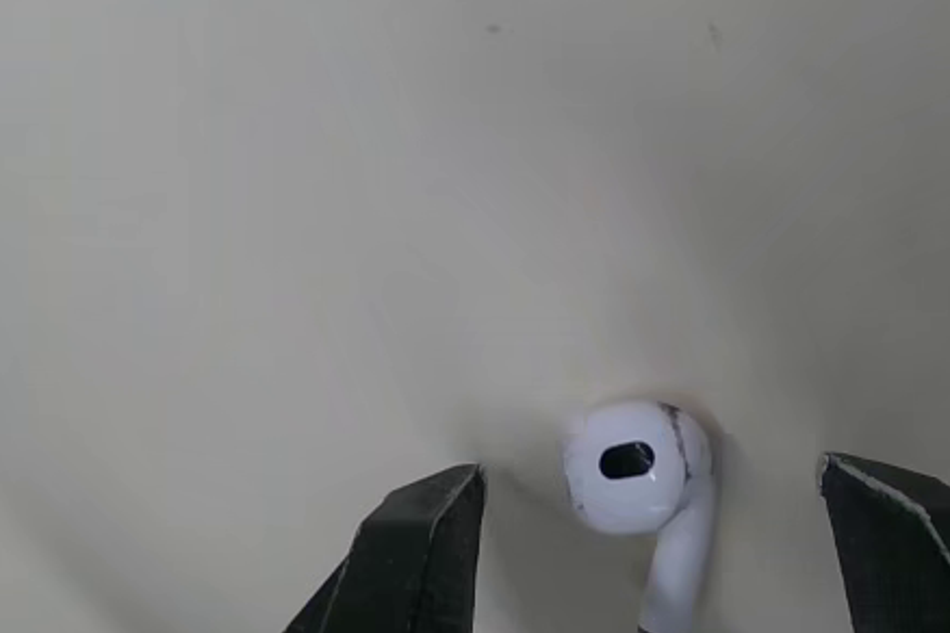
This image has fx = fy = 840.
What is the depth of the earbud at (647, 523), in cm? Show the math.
Actual size ≈ 1.6 cm
Opposite edges: (586, 523), (712, 523)
Size in pixels = 712 - 586 = 126 px
Depth = focal length × actual size / size in pixels = 840 × 1.6 / 126 = 10.7 cm
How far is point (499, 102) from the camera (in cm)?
9.8
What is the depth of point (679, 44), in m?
0.094
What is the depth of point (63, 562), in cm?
12.5
